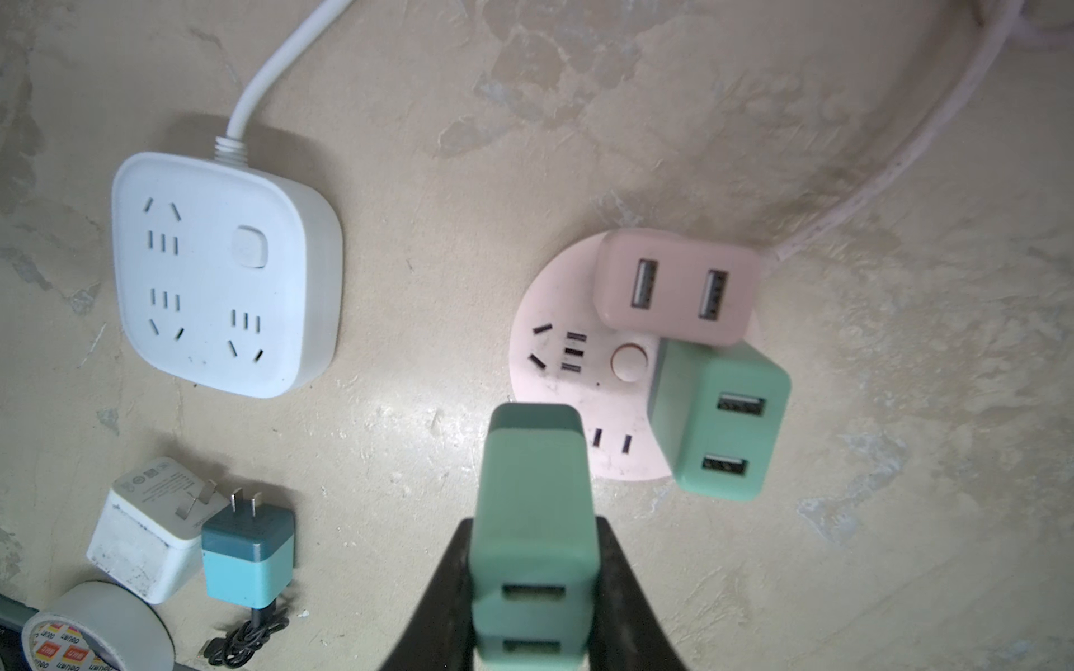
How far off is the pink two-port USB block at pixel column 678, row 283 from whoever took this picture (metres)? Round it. 0.10
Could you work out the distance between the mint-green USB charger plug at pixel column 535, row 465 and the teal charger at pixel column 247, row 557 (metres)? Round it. 0.22
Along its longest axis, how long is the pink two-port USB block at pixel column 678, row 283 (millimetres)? 42
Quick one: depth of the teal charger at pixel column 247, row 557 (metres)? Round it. 0.21
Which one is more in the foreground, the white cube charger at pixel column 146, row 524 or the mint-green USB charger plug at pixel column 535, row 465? mint-green USB charger plug
